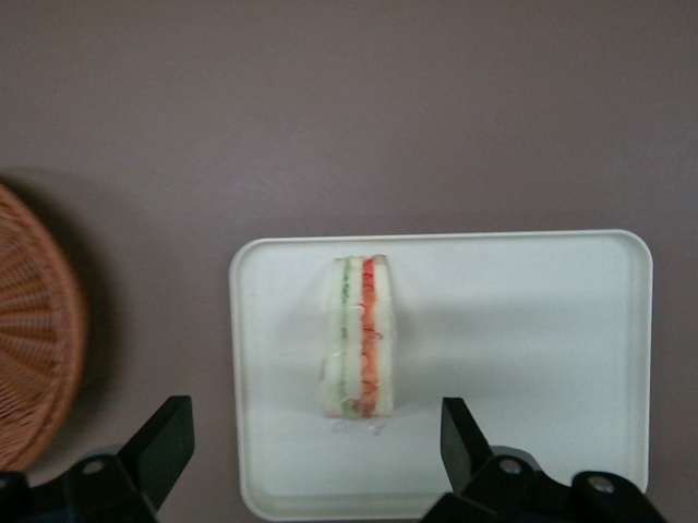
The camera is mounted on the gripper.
Input: Pick the farther one: the sandwich seen at <359, 339> or the reddish-brown wicker basket seen at <33, 361>. Reply in plain English.
Output: It would be the reddish-brown wicker basket.
Input: Can I get the width of the sandwich seen at <359, 339>? Round it. Reply in plain English.
Output: Probably around 0.05 m.
Input: Judging from the image, how far is the reddish-brown wicker basket seen at <33, 361> from the sandwich seen at <359, 339>? Round it. Reply in plain English.
Output: Straight line: 0.30 m.
